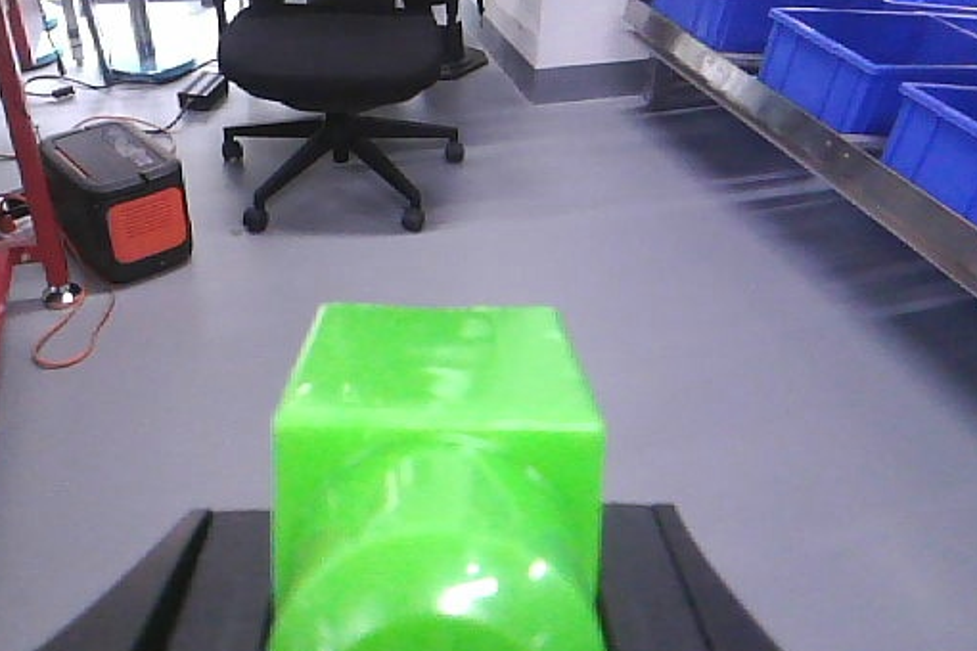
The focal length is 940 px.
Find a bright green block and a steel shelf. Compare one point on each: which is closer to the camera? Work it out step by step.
Bright green block: pixel (437, 460), depth ≈ 9.2 cm
Steel shelf: pixel (859, 171), depth ≈ 182.9 cm
Depths: 9.2 < 182.9
Answer: bright green block
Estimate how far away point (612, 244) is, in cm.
223.4
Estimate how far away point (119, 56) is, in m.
3.037
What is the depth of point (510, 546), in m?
0.085
